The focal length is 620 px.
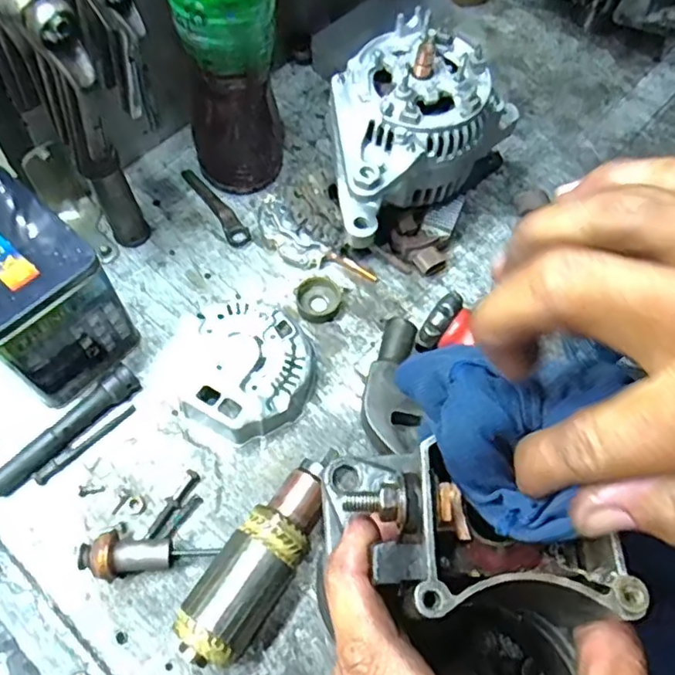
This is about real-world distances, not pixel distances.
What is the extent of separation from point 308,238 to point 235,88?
13.7cm

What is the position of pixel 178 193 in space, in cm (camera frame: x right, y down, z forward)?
(-15.4, -13.9, 59.6)

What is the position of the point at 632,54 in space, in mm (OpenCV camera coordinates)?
(346, -332, 727)

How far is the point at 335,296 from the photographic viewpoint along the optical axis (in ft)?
1.796

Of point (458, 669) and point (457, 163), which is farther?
point (457, 163)

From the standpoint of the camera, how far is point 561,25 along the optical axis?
74.2cm

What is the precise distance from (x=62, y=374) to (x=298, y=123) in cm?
34.9

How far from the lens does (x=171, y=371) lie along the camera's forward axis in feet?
1.644

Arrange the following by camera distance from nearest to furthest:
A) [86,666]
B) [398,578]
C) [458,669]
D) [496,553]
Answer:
1. [398,578]
2. [496,553]
3. [458,669]
4. [86,666]

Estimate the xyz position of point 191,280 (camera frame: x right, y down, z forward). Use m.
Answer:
(-0.130, -0.051, 0.554)

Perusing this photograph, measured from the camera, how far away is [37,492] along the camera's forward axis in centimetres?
46.3

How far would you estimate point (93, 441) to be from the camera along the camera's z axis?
0.485 meters

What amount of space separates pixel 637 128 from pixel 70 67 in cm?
58.1

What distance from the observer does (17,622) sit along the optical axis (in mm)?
428

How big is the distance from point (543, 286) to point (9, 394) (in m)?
0.470

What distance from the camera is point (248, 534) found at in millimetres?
412

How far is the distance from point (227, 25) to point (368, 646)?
411 millimetres

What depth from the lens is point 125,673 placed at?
0.415m

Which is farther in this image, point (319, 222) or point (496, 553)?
point (319, 222)

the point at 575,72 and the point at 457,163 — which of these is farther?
the point at 575,72

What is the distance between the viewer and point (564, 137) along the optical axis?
2.159 ft

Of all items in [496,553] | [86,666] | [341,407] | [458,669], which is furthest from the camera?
[341,407]

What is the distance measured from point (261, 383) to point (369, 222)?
16.4 cm
